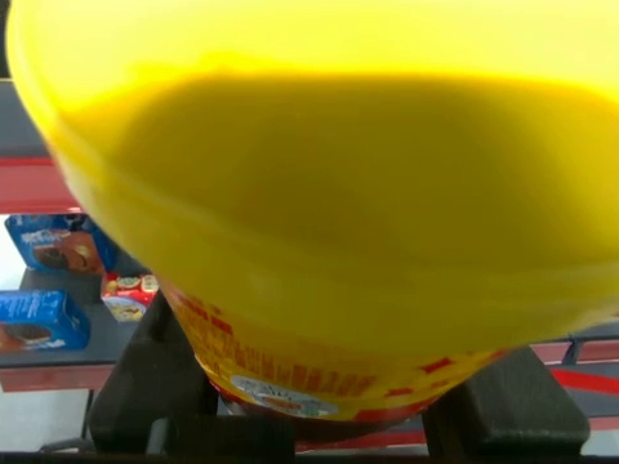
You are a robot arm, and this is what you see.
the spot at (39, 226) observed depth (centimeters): 58
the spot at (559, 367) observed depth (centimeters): 72
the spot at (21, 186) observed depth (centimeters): 26
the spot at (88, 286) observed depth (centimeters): 63
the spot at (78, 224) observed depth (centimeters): 58
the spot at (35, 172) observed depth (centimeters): 26
